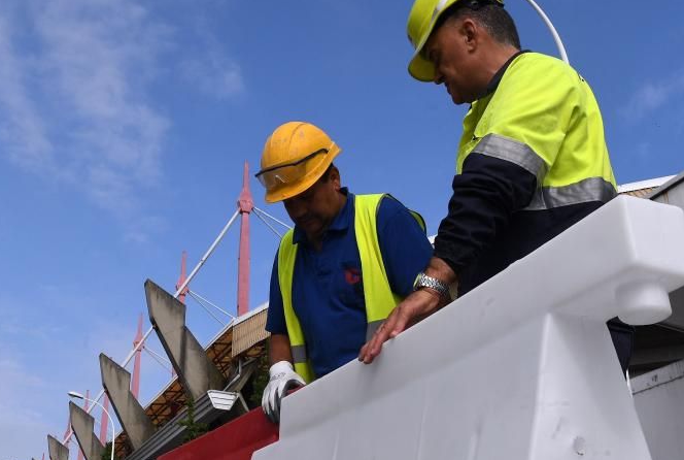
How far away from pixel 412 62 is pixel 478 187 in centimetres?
73

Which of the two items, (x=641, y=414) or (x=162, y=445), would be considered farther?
(x=162, y=445)

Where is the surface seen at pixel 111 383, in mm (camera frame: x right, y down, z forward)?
(-12340, 8199, 40744)

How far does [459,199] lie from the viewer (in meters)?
1.69

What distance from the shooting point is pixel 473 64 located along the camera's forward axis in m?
2.10

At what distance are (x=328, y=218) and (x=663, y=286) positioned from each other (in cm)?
183

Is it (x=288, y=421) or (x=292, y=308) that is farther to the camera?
(x=292, y=308)

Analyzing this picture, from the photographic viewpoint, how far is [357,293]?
8.82ft

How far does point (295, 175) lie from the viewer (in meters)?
2.77

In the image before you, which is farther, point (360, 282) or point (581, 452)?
point (360, 282)

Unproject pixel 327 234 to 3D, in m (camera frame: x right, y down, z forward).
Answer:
(-0.06, 0.02, 2.81)

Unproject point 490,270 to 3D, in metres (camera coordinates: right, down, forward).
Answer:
(0.39, 0.11, 2.00)

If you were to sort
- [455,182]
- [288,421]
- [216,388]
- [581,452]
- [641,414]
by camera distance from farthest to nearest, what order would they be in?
[216,388] → [641,414] → [288,421] → [455,182] → [581,452]

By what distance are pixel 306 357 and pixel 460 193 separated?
1.41 m

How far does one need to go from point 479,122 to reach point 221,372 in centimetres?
3446

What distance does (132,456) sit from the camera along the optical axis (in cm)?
4122

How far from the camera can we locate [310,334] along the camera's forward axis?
2.79 meters

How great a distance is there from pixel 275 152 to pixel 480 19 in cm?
95

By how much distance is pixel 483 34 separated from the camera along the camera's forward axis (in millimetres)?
2118

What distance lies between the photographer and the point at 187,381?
1226 inches

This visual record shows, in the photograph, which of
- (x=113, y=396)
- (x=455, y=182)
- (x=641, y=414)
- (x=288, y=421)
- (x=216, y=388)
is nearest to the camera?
(x=455, y=182)

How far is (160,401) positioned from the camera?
4306 centimetres

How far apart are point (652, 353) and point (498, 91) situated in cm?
1651
